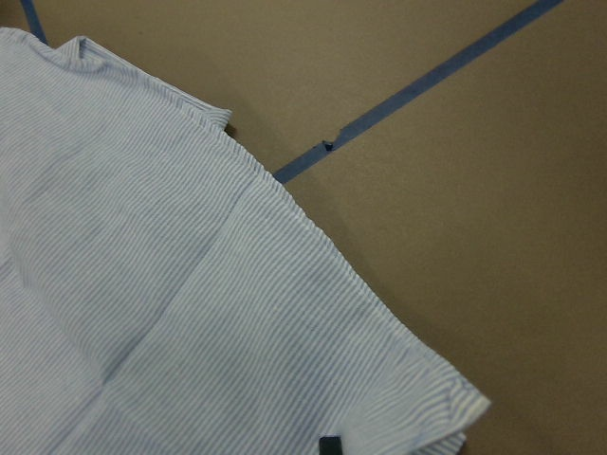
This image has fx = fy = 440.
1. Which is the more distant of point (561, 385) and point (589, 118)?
Point (589, 118).
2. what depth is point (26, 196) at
24.2 cm.
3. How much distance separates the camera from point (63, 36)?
35.8 cm.
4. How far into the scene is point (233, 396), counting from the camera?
18.7 cm.
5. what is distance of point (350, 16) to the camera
28.8 cm.
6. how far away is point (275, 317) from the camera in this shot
19.3 cm.
